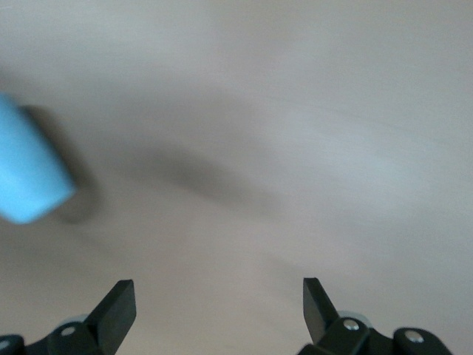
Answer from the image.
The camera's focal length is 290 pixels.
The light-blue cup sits 210mm from the gripper's fingertips.
